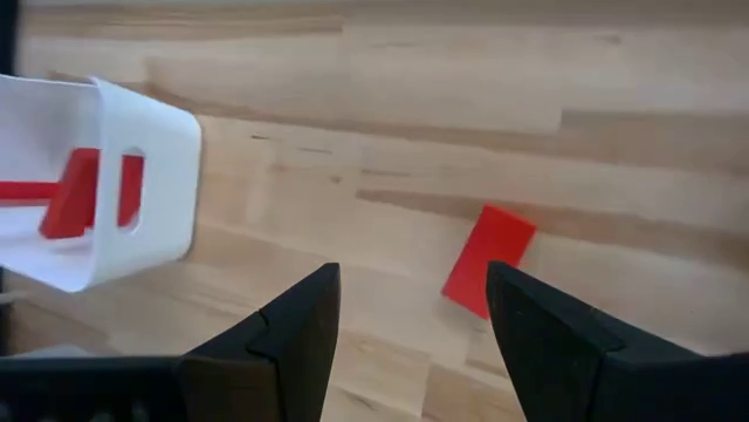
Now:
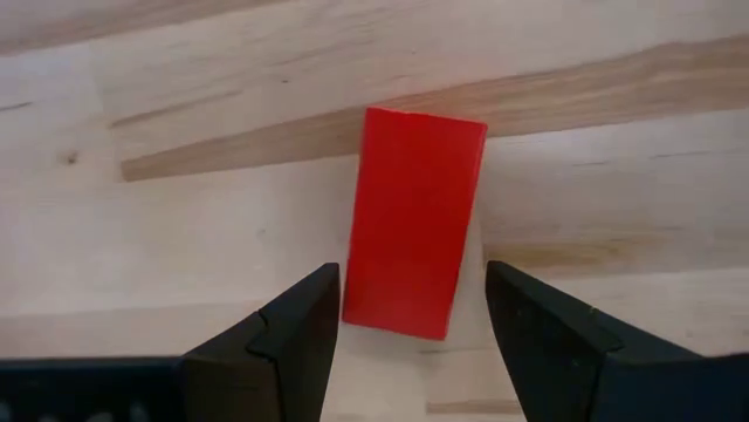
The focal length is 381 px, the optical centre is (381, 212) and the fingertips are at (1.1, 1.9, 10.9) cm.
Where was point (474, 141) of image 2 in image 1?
[528, 232]
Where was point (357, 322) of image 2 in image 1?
[449, 296]
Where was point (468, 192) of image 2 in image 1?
[519, 252]
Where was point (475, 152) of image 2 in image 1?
[527, 238]
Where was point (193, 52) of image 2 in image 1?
[412, 152]
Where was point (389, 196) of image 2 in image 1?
[483, 244]
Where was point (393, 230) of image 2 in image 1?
[482, 259]
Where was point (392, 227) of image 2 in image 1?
[481, 258]
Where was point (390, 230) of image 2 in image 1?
[480, 259]
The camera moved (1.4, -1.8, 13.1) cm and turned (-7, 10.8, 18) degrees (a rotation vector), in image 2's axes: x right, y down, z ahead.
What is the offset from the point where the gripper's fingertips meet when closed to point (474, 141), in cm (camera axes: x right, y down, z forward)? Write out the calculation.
In image 1: (528, 232)
Lens distortion: small
With the camera's turn undone = (528, 232) rotated by (7, -10.8, -18) degrees = (444, 153)
Shift in x = 444 - 474 = -30 px
Pixels from centre = 444 - 381 = 63 px
Depth = (focal length × move right - pixels from centre × move ahead) / shift = (381 × 1.4 - 63 × 13.1) / (-30) = (533.4 - 825.3) / (-30) = -291.9 / (-30) = 9.7 cm
Right of the camera = (x - centre x) × depth / focal length = (474 - 381) × 9.7 / 381 = 2.4 cm
Down from the camera = (y - centre y) × depth / focal length = (141 - 212) × 9.7 / 381 = -1.8 cm
From the fingertips = (right, down, depth) - fingertips = (2.4, -1.8, 9.7) - (1.1, 1.9, 10.9) = (1.3, -3.7, -1.2) cm
Between the fingers? no
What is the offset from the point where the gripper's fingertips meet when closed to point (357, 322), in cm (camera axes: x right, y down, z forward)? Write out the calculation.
In image 1: (449, 296)
Lens distortion: small
With the camera's turn undone = (449, 296) rotated by (7, -10.8, -18) degrees = (392, 235)
Shift in y = 235 - 322 = -87 px
Pixels from centre = 235 - 212 = 23 px
Depth = (focal length × move down - pixels from centre × move ahead) / shift = (381 × (-1.8) - 23 × 13.1) / (-87) = (-685.8 - 301.3) / (-87) = -987.1 / (-87) = 11.3 cm
Right of the camera = (x - centre x) × depth / focal length = (357 - 381) × 11.3 / 381 = -0.7 cm
Down from the camera = (y - centre y) × depth / focal length = (322 - 212) × 11.3 / 381 = 3.3 cm
From the fingertips = (right, down, depth) - fingertips = (-0.7, 3.3, 11.3) - (1.1, 1.9, 10.9) = (-1.8, 1.4, 0.4) cm
Between the fingers? maybe
